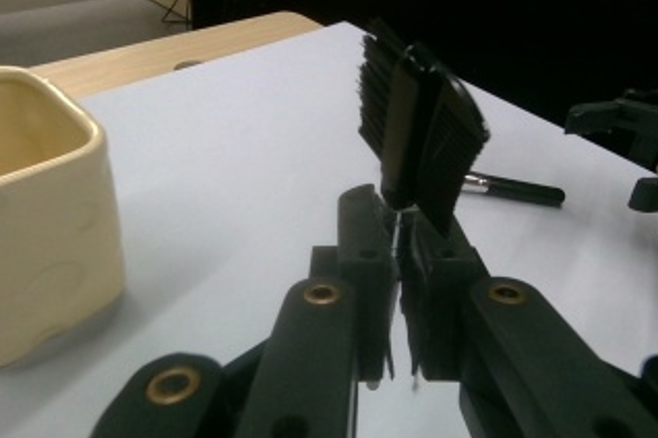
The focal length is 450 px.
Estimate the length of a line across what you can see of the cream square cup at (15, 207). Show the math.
Real span ≈ 13.6 cm
Endpoints: (15, 69), (15, 360)
Apparent span = 360 - 69 = 291 px
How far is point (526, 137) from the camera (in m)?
0.50
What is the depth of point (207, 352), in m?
0.24
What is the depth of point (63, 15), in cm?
154.0
